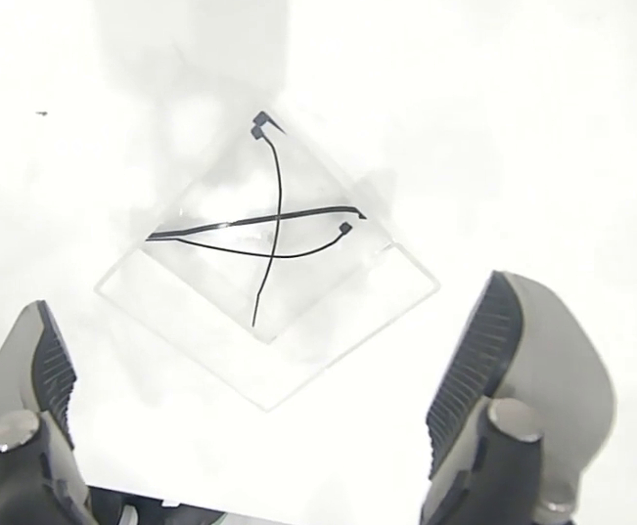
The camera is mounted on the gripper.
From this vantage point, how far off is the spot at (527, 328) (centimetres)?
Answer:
9.6 cm.
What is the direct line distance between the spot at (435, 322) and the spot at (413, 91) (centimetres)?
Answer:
11.1 cm.
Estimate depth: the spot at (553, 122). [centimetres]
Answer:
18.5 cm.
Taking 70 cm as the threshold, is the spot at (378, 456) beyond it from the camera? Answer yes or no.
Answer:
No.
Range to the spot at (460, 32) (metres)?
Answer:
0.165 m.
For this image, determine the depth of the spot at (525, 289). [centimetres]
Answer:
10.6 cm.
